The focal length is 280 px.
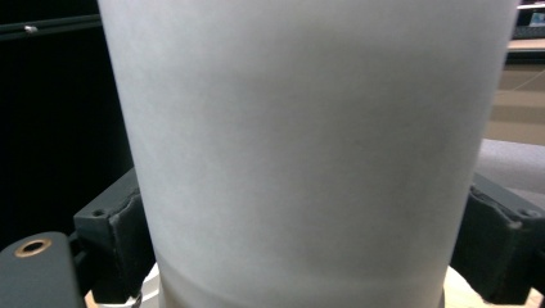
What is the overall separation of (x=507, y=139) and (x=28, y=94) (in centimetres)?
187.4

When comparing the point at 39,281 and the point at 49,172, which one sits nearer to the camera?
the point at 39,281

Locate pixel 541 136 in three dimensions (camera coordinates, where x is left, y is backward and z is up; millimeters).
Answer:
(-1173, -1207, 74)

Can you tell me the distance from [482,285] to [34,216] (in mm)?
1201

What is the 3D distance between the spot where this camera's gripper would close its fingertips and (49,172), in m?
1.11

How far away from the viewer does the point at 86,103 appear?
3.238 feet

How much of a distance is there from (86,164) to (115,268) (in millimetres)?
1155

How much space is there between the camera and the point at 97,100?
1.02m

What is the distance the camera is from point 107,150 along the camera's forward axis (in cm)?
108.7

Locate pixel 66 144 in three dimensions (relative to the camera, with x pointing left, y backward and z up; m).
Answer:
(0.707, -0.954, 0.032)

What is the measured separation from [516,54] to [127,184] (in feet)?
3.67

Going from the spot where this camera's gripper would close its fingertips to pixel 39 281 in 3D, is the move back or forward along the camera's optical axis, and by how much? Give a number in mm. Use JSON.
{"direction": "back", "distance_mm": 61}

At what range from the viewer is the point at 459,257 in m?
0.07

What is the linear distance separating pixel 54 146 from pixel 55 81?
0.21 metres

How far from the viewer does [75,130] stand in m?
0.97

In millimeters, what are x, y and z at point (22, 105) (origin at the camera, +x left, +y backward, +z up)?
(747, -832, 144)

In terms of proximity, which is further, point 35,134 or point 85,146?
point 85,146

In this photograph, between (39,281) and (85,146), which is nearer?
(39,281)

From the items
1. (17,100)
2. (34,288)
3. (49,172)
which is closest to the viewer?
(34,288)

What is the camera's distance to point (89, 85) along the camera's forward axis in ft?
3.23

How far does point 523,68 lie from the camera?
3.699 ft

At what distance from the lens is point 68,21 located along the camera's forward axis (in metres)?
0.88

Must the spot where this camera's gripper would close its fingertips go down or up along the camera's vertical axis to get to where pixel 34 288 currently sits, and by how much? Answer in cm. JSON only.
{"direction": "down", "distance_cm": 1.8}

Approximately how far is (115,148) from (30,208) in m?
0.33

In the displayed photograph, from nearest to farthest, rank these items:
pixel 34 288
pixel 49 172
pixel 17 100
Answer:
pixel 34 288 < pixel 17 100 < pixel 49 172

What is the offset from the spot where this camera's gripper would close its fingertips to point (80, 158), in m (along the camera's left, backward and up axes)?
(0.698, -0.888, -0.011)

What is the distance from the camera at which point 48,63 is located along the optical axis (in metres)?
0.87
